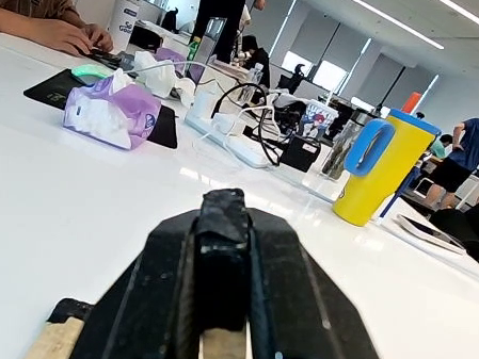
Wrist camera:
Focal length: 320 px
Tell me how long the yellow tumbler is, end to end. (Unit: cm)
I'd say 20.4 centimetres.
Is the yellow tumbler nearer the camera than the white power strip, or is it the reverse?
That's the yellow tumbler.
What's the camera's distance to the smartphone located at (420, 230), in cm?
Looks like 71.2 centimetres.
